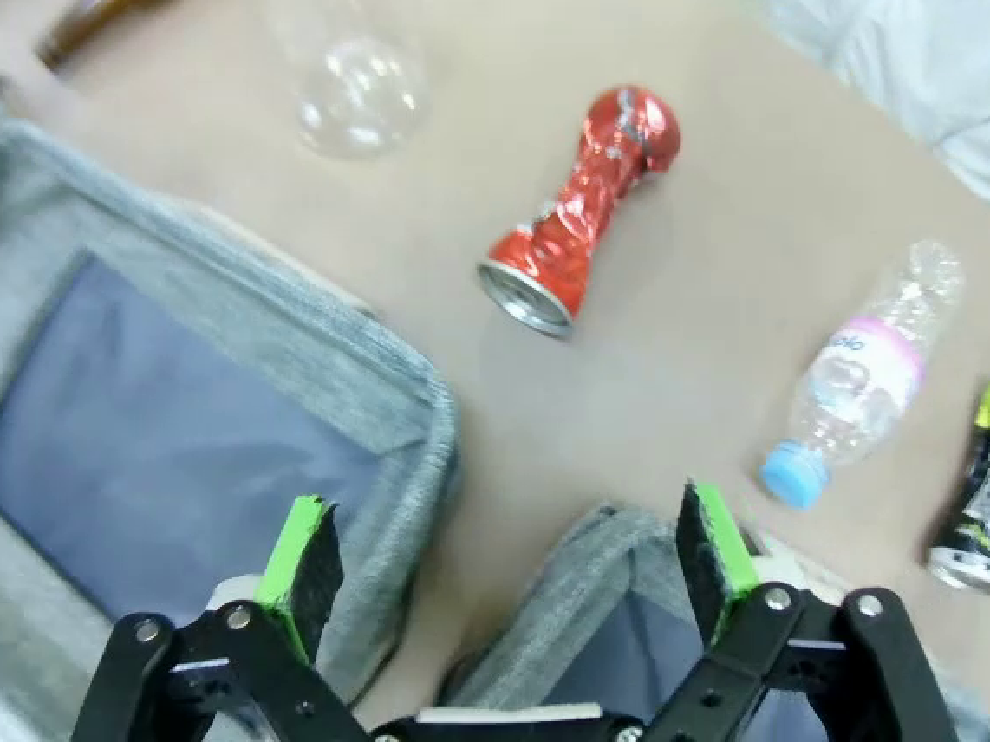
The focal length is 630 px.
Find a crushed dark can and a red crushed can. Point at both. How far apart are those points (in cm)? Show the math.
Crushed dark can: at (976, 550), depth ≈ 25.6 cm
Red crushed can: at (533, 273), depth ≈ 27.5 cm
Offset across the image ≈ 28.6 cm
Depth offset = 27.5 − 25.6 = 1.9 cm
Straight-line distance = √(offset across the image² + depth offset²) = √(28.6² + 1.9²) = 28.7 cm
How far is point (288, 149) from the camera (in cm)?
33.5
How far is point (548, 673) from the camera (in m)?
0.270
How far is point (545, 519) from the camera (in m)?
0.298
